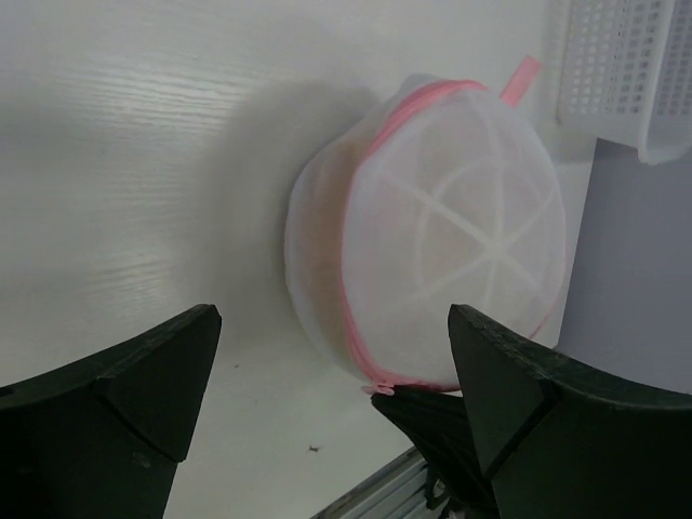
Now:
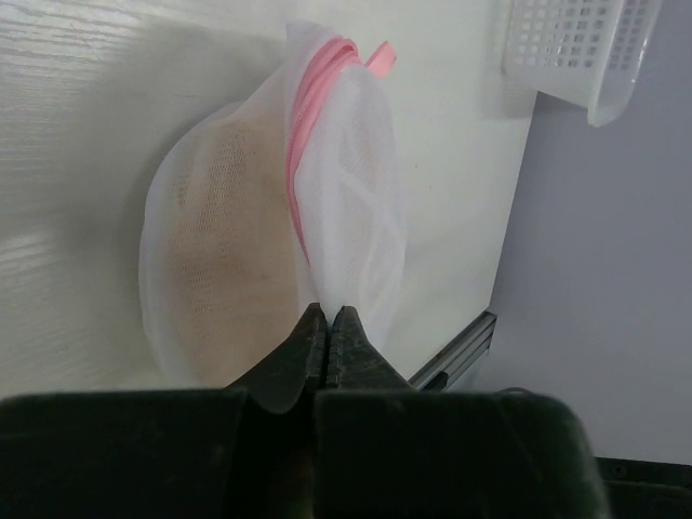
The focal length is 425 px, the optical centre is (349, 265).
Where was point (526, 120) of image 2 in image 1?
[587, 164]
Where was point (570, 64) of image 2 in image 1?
[618, 111]
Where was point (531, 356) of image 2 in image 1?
hidden
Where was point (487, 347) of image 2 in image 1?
hidden
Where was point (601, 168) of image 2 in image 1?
[668, 207]
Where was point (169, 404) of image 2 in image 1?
on the gripper
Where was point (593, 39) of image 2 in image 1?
[638, 89]
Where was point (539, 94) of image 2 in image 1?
[598, 141]
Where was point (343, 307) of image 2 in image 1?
moved
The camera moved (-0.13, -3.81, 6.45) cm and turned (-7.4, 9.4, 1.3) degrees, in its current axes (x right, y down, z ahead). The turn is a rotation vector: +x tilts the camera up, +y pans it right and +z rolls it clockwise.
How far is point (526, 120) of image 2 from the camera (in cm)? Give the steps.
In image 1: (587, 164)
Lens distortion: small
Corrected for the turn = (587, 164) rotated by (7.4, -9.4, -1.3) degrees = (507, 109)
Shift in x = 507 − 526 = -19 px
Pixels from centre = 507 − 349 = 158 px
Depth = (focal length × move right − pixels from centre × move ahead) / shift = (425 × (-0.13) − 158 × 6.45) / (-19) = (-55.25 − 1019.1) / (-19) = -1074.35 / (-19) = 56.5 cm
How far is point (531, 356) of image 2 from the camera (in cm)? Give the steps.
In image 1: hidden, so can't triangulate
Estimated depth ≈ 73.1 cm
